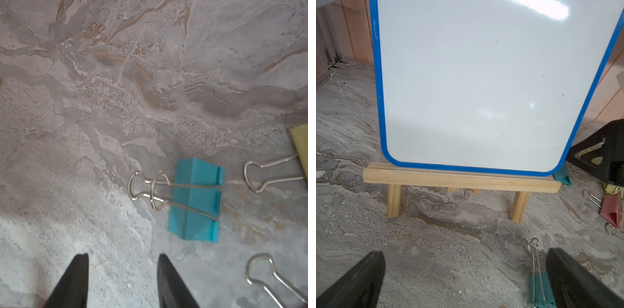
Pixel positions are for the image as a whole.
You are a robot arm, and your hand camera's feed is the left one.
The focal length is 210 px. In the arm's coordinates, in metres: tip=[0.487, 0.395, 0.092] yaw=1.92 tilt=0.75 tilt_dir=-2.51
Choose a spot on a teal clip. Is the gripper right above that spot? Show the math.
Teal clip: pixel (196, 200)
Where the gripper would land: (148, 239)
Error right in the picture ≈ 0.036 m
Error up in the picture ≈ 0.027 m
Picture right, in the arm's axes = (cos(yaw), sin(yaw)) = (cos(1.92), sin(1.92)) = (-0.342, 0.940)
Picture up, in the arm's axes = (-sin(yaw), cos(yaw)) = (-0.940, -0.342)
Move = error right * picture right + error up * picture up = 0.036 * (-0.342, 0.940) + 0.027 * (-0.940, -0.342) = (-0.038, 0.025) m
Target = tip + move = (0.487, 0.395) + (-0.038, 0.025) = (0.449, 0.420) m
Length of the move = sqrt((-0.038)^2 + 0.025^2) = 0.045 m
Lined up (within 0.02 m)? 0.045 >= 0.02, so no
